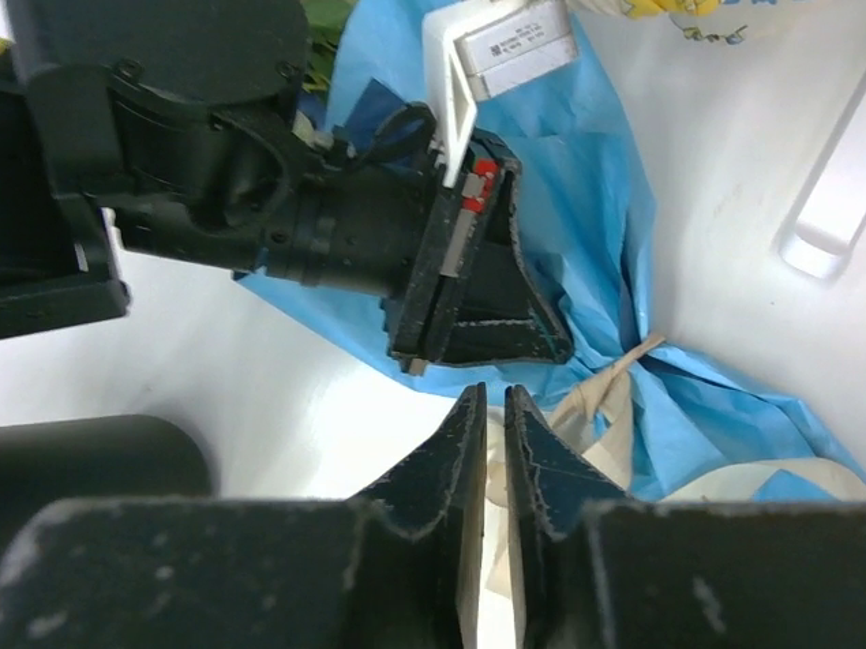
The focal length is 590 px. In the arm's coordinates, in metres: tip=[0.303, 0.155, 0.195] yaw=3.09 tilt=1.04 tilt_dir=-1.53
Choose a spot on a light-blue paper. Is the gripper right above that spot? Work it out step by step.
Light-blue paper: at (713, 423)
Spot straight below the gripper: (546, 407)
Error right in the image ≈ 0.084 m
Error up in the image ≈ -0.009 m
Image right, in the arm's axes = (cos(yaw), sin(yaw)) = (cos(3.09), sin(3.09)) = (-0.999, 0.052)
Image up, in the arm's axes = (-sin(yaw), cos(yaw)) = (-0.052, -0.999)
Move = error right · image right + error up · image up = 0.084 · (-0.999, 0.052) + (-0.009) · (-0.052, -0.999) = (-0.083, 0.013) m
Goal = tip + move = (0.303, 0.155) + (-0.083, 0.013) = (0.220, 0.168) m
Length of the move = √((-0.083)² + 0.013²) = 0.084 m
Lined up (within 0.02 m)? 0.084 ≥ 0.02, so no
